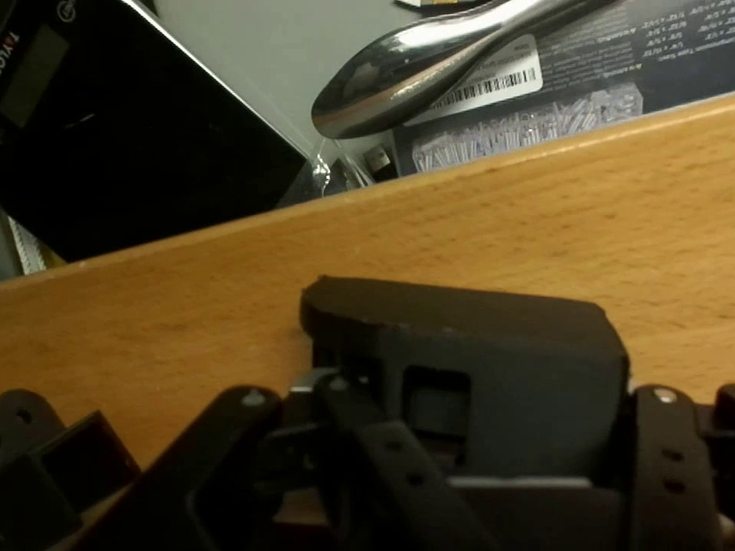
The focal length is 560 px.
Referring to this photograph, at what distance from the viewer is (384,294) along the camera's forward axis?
0.15 meters

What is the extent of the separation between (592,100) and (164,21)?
0.803ft

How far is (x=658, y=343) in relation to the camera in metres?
0.16

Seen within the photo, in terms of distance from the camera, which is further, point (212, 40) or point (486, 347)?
point (212, 40)

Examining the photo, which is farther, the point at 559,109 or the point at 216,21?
the point at 216,21

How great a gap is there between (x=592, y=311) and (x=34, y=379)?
0.681 feet

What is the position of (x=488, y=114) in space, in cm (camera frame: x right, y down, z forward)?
(5.7, -7.7, 27.2)

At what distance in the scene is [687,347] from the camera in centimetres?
16.0

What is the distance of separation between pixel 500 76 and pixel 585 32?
0.04 metres

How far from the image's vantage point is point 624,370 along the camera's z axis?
0.392 ft

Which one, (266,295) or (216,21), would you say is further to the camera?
(216,21)

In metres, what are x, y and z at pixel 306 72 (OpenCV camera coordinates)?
(-0.035, -0.116, 0.320)

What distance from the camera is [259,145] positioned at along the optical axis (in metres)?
0.30

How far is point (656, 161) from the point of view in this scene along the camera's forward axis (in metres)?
0.15

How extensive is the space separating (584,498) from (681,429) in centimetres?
2.7

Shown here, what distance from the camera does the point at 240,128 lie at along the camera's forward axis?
30.1 centimetres

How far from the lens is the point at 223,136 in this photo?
30.4 cm

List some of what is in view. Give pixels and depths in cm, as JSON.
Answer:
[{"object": "chunky black block", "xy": [492, 368], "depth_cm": 12.1}]
